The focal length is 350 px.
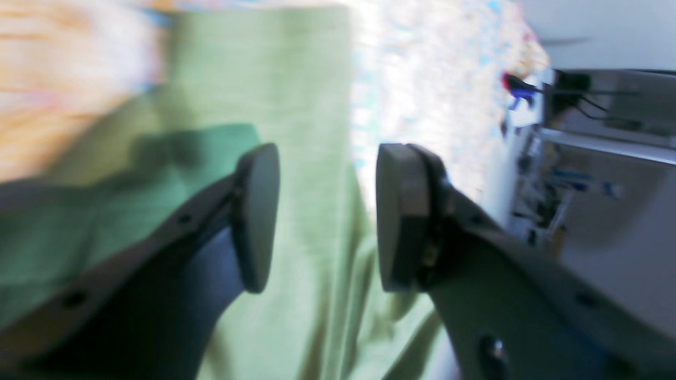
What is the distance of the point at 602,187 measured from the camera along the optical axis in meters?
1.502

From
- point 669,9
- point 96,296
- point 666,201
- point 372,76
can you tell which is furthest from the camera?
point 666,201

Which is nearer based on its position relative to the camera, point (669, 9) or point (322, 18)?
point (322, 18)

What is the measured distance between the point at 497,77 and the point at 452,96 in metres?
0.189

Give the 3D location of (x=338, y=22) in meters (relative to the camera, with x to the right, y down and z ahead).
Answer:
(0.000, -0.095, 0.197)

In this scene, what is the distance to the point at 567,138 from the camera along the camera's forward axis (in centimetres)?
113.1

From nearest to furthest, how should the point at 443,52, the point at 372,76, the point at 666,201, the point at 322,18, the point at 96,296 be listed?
the point at 96,296, the point at 322,18, the point at 372,76, the point at 443,52, the point at 666,201

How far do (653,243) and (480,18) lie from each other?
5.203 ft

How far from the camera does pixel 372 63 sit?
0.236 meters

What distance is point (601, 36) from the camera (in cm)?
53.7

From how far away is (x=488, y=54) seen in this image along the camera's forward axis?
0.456 meters

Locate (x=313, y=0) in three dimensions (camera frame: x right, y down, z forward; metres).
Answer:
(-0.012, -0.097, 0.178)

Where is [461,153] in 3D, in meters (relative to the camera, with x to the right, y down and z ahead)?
(0.165, -0.049, 0.468)

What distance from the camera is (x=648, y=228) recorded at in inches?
56.31

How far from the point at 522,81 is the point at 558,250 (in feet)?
4.078

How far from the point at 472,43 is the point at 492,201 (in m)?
0.436

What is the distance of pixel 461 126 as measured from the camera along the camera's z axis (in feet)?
1.437

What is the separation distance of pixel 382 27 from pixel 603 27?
0.491 metres

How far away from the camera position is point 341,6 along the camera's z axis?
0.196 meters

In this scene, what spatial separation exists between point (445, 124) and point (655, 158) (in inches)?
40.70

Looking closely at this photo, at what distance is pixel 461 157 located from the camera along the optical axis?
471 mm

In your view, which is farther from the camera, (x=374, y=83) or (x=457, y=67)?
(x=457, y=67)

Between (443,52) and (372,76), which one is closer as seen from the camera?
(372,76)
